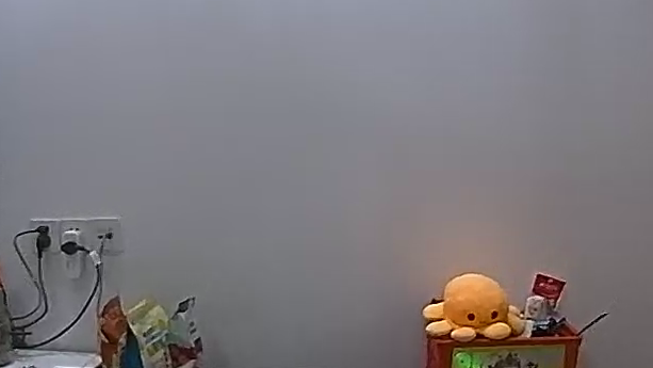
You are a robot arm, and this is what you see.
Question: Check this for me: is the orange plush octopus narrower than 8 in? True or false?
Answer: True

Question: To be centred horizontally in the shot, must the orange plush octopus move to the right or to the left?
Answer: Left

